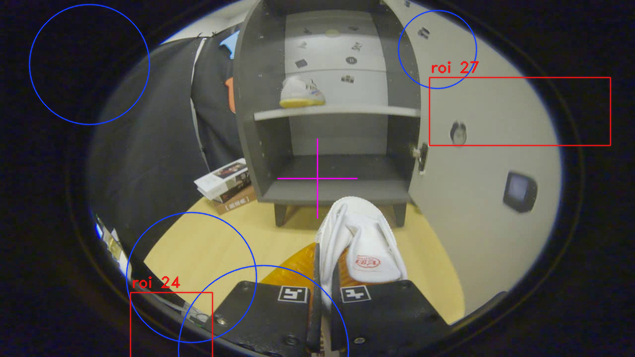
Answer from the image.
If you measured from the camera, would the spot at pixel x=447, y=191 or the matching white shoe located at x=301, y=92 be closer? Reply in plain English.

The spot at pixel x=447, y=191 is closer to the camera.

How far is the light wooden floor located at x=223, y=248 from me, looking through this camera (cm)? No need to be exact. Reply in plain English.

It's roughly 34cm from the lens.

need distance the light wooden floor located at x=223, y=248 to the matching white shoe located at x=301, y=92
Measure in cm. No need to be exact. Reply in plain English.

I'd say 47cm.

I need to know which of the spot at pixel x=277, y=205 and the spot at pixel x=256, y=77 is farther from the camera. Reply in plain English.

The spot at pixel x=277, y=205, it's more distant.

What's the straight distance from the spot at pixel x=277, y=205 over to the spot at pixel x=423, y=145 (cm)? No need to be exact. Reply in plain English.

Around 40cm, point to point.

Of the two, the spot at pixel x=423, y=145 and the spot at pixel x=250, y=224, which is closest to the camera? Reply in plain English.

The spot at pixel x=423, y=145 is the nearer one.

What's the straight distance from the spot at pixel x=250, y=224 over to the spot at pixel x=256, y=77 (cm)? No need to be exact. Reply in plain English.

It comes to 47cm.

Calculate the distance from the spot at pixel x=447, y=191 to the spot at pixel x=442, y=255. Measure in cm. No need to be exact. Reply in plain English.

My estimate is 24cm.

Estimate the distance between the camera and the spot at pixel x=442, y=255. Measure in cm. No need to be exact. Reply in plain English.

27cm.

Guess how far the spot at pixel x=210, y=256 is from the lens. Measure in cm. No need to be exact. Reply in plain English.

Approximately 30cm.

